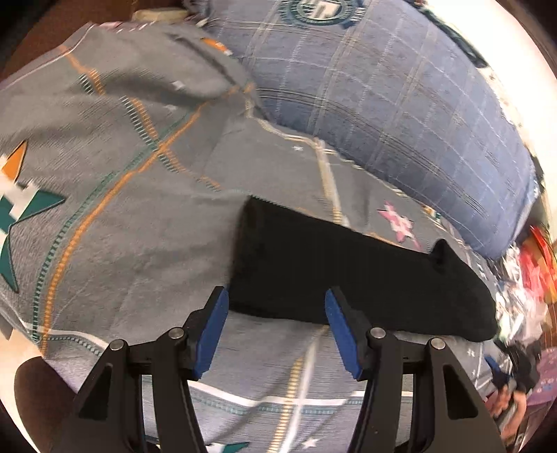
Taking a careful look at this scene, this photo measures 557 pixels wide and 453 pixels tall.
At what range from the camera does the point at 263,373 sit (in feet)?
0.51

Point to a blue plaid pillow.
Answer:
[400, 115]

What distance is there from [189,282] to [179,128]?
0.16 metres

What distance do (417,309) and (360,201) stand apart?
19.5 centimetres

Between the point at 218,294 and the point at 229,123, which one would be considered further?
the point at 229,123

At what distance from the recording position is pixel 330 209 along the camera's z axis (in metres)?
0.29

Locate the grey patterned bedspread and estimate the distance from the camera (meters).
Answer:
[122, 209], 0.138 meters

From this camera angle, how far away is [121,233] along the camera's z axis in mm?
135

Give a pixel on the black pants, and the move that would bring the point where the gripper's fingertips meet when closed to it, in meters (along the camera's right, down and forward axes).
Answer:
(348,275), offset (0.079, 0.011, 0.093)

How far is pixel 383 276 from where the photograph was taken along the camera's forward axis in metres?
0.24

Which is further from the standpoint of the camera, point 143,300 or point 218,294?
point 143,300

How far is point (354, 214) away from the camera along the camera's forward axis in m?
0.31

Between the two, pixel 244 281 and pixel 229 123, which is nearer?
pixel 244 281

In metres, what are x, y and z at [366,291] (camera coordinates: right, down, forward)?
(0.101, 0.065, 0.223)

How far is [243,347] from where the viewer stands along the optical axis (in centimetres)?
16.1

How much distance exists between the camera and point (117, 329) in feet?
0.40

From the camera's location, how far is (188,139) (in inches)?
8.49

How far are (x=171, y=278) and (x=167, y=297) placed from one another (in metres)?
0.02

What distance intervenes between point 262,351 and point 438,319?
0.26 metres

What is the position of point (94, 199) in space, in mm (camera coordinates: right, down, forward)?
(-135, -26, 114)
